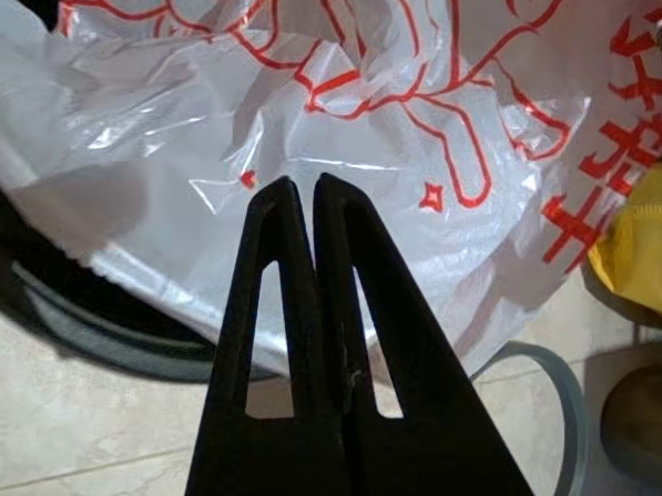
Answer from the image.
Question: Please determine how far apart point <14, 415> and point <634, 420> are. (in centimetres)
Answer: 73.9

Question: How far back from the lens is point <14, 415> (centimetres)?
Answer: 46.5

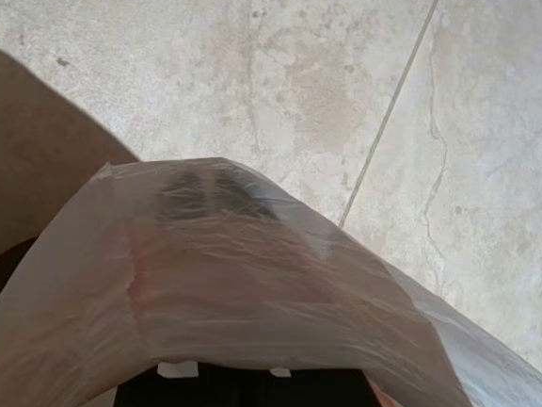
Question: Please determine how far apart point <478, 187> and point <414, 138> are. (in centimetres)
Answer: 7.9

Question: How far back from the lens is point <101, 21> (centimetres)?
Answer: 36.6

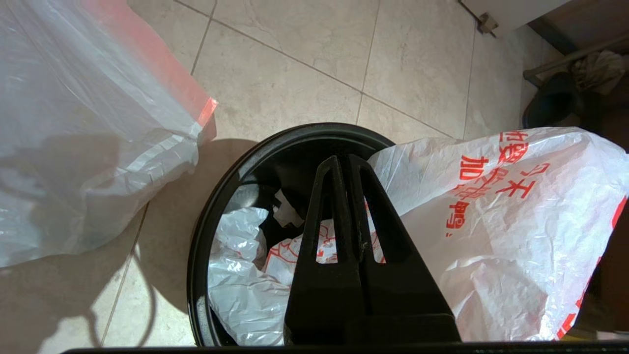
Question: Please determine how far apart point <602, 299> and the full trash bag at <74, 147> are. (in centimetres)
Answer: 126.0

Question: How far back from the lens is point <139, 333> (centimetres)?
Answer: 43.8

